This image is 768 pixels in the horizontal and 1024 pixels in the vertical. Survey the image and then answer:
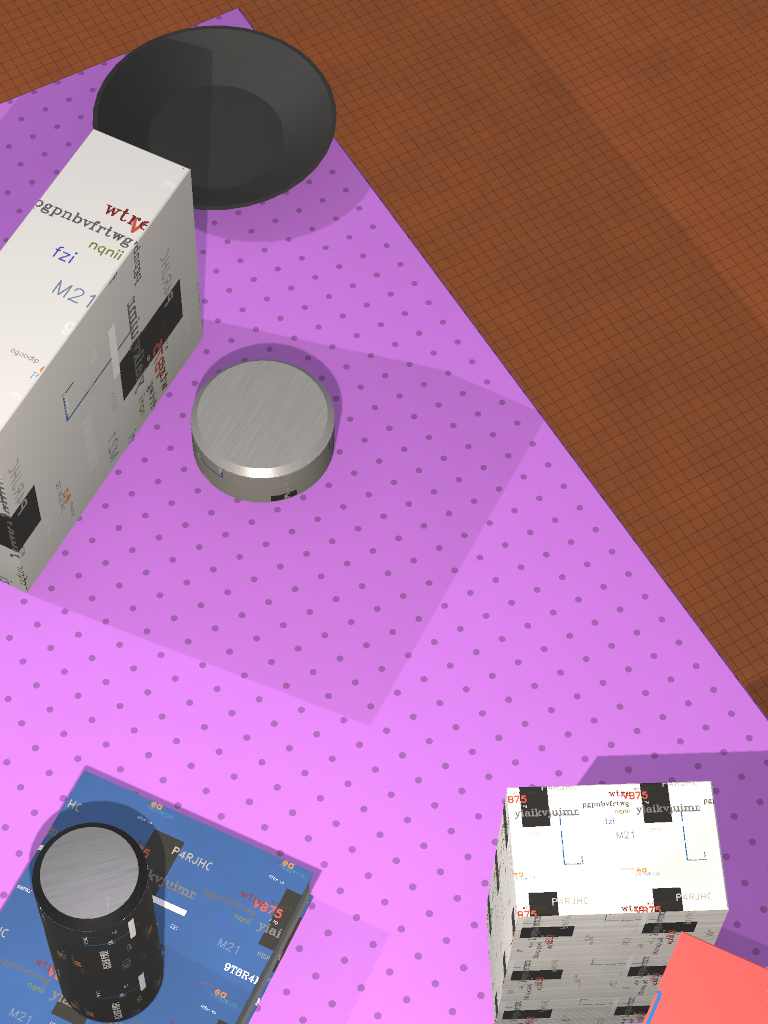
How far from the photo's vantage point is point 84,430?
1268mm

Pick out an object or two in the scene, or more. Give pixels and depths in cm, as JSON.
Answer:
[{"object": "plate", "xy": [222, 111], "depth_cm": 148.3}, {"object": "box", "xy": [598, 897], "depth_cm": 103.5}]

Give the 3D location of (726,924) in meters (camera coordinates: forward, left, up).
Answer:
(1.197, -0.183, -0.220)

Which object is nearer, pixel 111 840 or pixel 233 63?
pixel 111 840

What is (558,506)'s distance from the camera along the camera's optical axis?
1.332 m

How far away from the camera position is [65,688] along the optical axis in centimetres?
126.0

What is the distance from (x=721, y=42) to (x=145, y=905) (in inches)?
63.29

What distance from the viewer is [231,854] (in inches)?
46.25

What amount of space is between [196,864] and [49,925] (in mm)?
153

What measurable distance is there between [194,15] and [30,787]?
1.367m

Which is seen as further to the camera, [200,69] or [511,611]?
[200,69]

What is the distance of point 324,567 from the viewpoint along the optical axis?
130.6 cm

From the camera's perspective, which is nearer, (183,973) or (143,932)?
(143,932)

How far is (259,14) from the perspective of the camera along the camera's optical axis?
95.02 inches

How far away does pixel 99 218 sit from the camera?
1.233 metres

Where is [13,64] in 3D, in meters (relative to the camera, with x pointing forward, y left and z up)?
(2.366, 0.392, 0.473)

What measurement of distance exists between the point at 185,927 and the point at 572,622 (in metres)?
0.293

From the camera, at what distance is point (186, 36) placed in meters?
1.492
